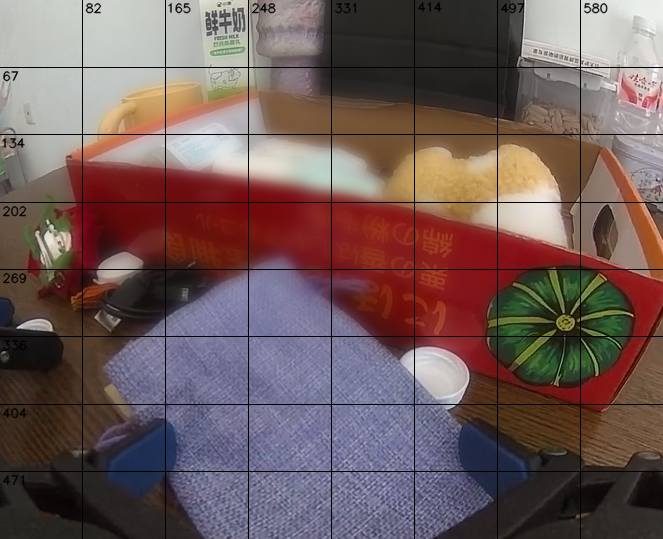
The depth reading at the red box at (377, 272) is 17.6 cm.
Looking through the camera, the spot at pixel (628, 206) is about 19.9 cm away.
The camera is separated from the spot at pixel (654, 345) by 19.9 cm.
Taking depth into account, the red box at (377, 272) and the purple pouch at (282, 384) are 6.0 cm apart.
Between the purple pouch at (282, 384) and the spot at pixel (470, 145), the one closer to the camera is the purple pouch at (282, 384).
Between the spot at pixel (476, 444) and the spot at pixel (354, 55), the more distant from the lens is the spot at pixel (354, 55).
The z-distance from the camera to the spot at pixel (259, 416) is 14.3 cm.
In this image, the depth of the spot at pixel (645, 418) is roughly 15.5 cm.
